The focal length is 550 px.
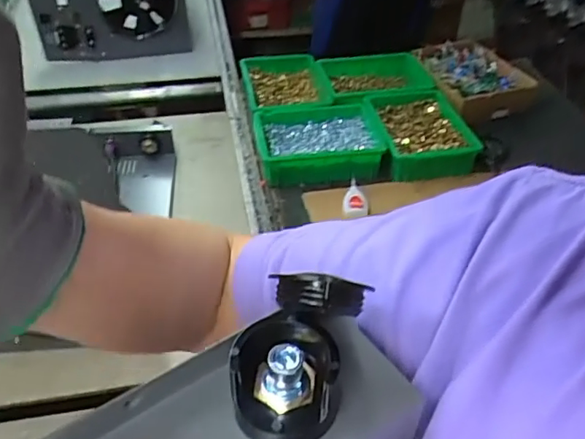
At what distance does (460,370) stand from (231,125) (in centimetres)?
102.5

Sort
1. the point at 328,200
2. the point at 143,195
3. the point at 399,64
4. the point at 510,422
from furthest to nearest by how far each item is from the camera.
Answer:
1. the point at 399,64
2. the point at 143,195
3. the point at 328,200
4. the point at 510,422

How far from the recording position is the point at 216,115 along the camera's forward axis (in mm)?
1246

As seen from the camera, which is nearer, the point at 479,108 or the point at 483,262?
the point at 483,262

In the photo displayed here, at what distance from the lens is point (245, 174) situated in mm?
1099

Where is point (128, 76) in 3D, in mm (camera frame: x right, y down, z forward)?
(-416, -364, 1404)

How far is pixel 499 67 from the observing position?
124.1cm

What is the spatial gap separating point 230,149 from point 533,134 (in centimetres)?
62.3

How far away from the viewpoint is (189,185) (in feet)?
3.43

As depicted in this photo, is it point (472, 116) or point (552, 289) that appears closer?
point (552, 289)

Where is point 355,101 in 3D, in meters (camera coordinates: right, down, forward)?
(0.130, -0.243, 1.139)

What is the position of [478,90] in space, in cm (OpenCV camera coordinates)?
(39.5, -27.4, 117.6)

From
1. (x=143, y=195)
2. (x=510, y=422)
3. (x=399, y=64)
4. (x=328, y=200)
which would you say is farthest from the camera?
(x=399, y=64)

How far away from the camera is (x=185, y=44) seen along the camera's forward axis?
1521mm

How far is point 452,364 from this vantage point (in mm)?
256

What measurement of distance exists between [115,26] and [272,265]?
4.132 ft

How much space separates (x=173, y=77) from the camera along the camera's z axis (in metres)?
1.42

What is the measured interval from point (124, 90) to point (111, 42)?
0.15m

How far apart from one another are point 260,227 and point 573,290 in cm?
80.6

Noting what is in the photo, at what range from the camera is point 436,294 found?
26.3 cm

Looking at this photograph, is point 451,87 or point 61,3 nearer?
point 451,87

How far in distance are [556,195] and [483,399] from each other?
0.10 m

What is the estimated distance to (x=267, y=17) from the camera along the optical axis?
2169mm
